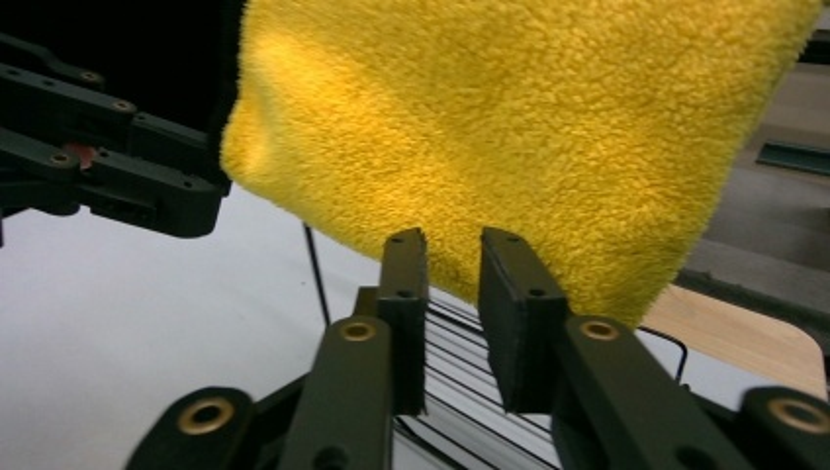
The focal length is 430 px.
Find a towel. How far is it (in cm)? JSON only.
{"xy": [545, 120], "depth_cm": 11.3}
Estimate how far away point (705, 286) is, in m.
1.252
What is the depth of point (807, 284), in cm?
124.4
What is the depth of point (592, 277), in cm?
10.6
